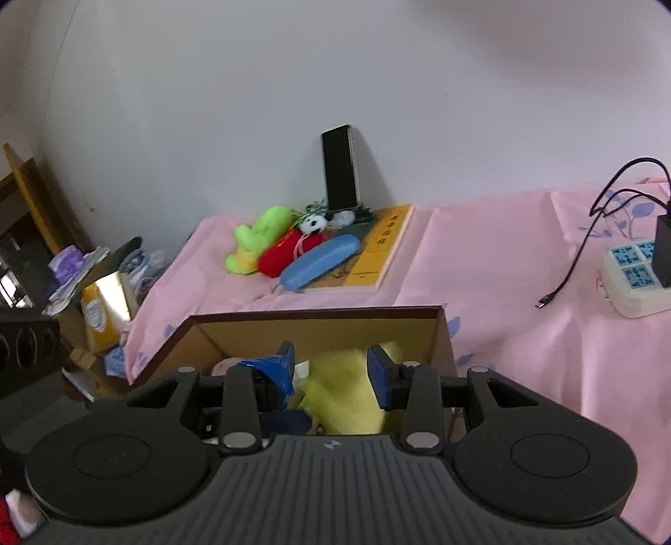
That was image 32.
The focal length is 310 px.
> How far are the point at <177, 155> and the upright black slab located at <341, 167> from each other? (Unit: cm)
55.6 cm
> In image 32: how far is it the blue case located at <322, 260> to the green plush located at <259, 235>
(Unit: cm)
21.1 cm
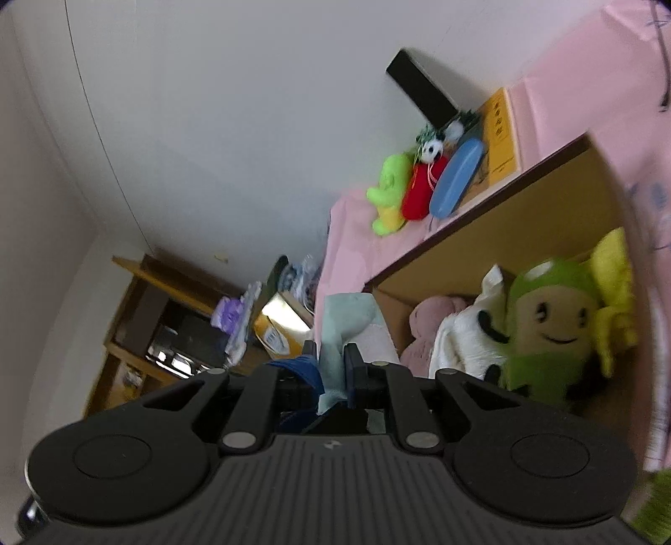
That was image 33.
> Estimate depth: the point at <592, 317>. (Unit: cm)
15.9 cm
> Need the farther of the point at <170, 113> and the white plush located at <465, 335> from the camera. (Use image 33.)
The point at <170, 113>
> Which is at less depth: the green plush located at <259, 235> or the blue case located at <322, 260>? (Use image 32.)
The blue case
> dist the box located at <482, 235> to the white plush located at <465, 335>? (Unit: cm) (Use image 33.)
9.2 cm
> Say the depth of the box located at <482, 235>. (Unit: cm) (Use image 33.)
26.3 cm
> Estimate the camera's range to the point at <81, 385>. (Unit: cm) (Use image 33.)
195.1 cm
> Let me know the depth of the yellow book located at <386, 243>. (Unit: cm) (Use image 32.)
53.5 cm
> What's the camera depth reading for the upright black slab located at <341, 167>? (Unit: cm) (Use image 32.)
57.6 cm
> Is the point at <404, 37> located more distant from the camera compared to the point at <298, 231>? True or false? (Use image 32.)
False
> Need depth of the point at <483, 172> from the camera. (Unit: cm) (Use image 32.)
50.3 cm
